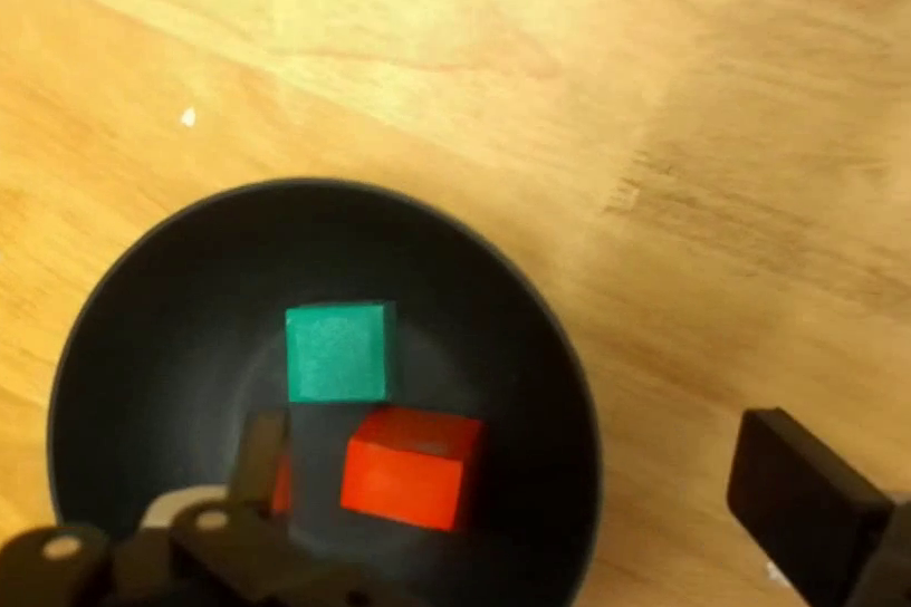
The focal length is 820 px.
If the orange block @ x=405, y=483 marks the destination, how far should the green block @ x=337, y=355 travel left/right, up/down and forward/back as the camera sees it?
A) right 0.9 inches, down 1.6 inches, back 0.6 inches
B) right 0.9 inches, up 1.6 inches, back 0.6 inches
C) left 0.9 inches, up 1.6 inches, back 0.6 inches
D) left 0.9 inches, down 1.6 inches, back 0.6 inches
A
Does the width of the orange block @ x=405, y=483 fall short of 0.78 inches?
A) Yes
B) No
B
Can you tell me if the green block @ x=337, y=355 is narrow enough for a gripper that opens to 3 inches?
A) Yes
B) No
A
